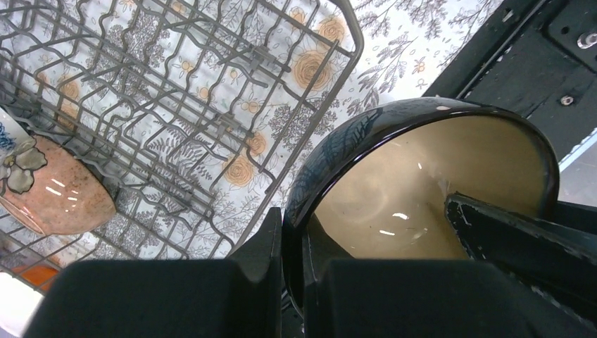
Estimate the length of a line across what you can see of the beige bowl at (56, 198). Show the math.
True size ≈ 9.3 cm
Opposite edges: (22, 223), (82, 164)
Apparent size = √((82 - 22)² + (223 - 164)²) = 84 px
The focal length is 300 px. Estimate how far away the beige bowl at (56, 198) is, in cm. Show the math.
Distance = focal length · true size / apparent size = 300 · 9.3 / 84 = 33.2 cm
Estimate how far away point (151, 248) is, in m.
0.432
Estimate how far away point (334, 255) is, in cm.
8.5
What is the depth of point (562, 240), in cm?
10.5
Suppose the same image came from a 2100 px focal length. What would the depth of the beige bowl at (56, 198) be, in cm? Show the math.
Distance = focal length · true size / apparent size = 2100 · 9.3 / 84 = 232.5 cm
